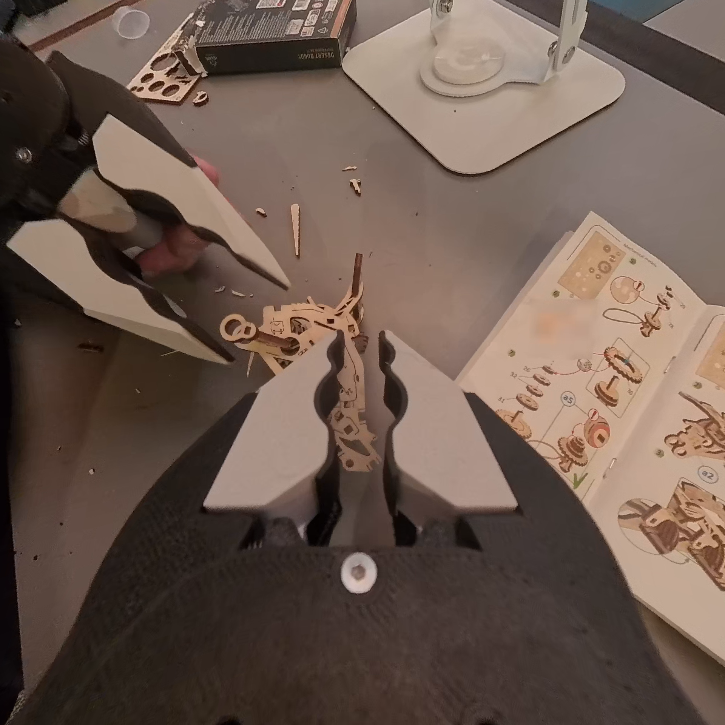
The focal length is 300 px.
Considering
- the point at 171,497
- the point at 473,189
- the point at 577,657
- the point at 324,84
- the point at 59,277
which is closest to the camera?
the point at 577,657

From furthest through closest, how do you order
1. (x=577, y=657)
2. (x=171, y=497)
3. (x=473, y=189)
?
1. (x=473, y=189)
2. (x=171, y=497)
3. (x=577, y=657)

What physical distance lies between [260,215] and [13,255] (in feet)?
0.54

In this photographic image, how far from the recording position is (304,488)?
0.07 m

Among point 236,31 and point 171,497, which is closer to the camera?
point 171,497

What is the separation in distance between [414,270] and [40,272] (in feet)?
0.66

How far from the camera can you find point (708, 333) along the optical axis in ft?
0.56

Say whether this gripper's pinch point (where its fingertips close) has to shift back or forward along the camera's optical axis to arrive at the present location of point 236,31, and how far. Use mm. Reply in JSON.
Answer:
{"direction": "forward", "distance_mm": 165}

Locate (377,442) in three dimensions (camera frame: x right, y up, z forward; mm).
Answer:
(9, -48, 182)

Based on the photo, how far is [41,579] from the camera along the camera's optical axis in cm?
18.1

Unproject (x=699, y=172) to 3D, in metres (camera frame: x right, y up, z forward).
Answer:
(0.236, 0.133, 0.213)

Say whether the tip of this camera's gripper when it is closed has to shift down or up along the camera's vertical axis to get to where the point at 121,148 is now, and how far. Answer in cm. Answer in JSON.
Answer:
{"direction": "up", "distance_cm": 8.0}

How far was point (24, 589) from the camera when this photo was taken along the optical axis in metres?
0.18

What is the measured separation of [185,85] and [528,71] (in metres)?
0.35

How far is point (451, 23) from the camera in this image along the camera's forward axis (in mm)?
304

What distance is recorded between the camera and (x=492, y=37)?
0.942 ft

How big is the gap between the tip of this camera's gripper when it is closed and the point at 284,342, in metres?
0.04

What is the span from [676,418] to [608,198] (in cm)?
15.8

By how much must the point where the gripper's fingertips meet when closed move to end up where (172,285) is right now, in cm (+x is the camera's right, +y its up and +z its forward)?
(-15.5, 4.7, 9.4)

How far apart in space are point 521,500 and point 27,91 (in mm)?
234

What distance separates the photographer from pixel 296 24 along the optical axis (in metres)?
0.31

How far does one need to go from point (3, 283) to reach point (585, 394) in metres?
0.46

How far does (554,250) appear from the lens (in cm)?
20.6

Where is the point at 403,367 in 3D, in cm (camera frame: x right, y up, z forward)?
(1.4, -0.2, 10.6)

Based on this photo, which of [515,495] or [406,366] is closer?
[515,495]

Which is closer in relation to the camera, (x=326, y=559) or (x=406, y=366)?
(x=326, y=559)

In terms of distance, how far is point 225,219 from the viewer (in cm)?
14.0
